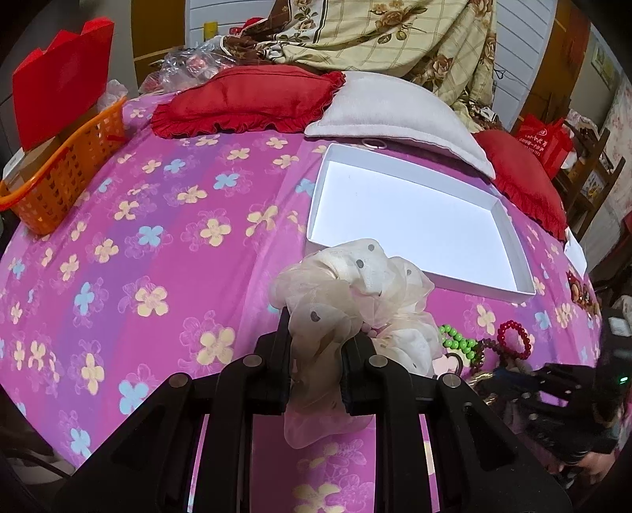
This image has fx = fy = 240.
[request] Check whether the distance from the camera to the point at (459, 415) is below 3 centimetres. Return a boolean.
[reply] false
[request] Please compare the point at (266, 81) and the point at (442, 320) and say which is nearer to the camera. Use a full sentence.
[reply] Looking at the point at (266, 81) and the point at (442, 320), the camera sits closer to the point at (442, 320).
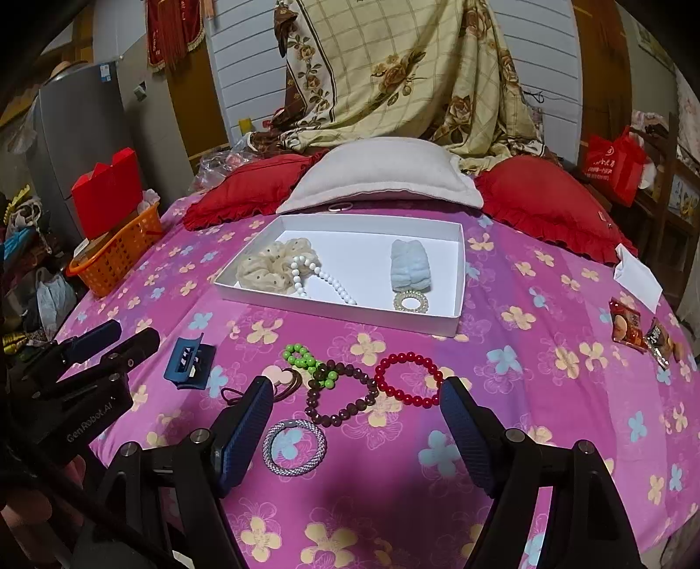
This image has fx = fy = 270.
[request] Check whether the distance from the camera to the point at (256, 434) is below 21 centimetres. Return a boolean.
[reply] true
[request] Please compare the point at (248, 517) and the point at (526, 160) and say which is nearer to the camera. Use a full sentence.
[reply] Looking at the point at (248, 517) and the point at (526, 160), the camera sits closer to the point at (248, 517).
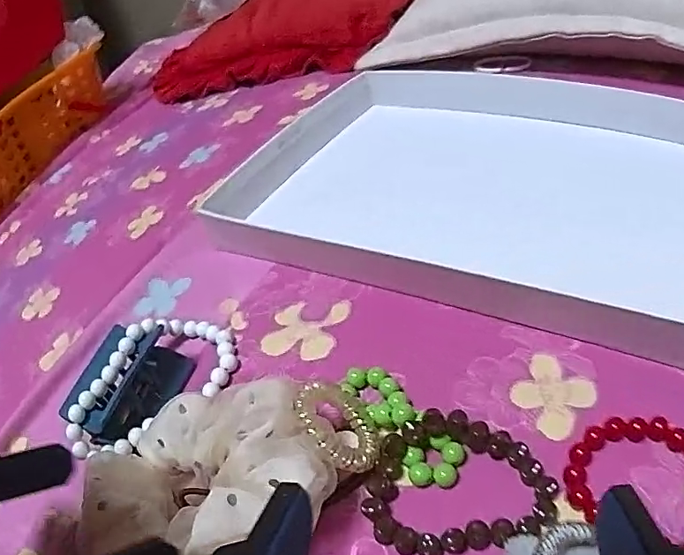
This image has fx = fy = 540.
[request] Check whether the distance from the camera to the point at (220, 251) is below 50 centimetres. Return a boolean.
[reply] true
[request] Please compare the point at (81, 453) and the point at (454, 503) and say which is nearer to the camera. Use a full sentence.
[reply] Looking at the point at (81, 453) and the point at (454, 503), the camera sits closer to the point at (454, 503).
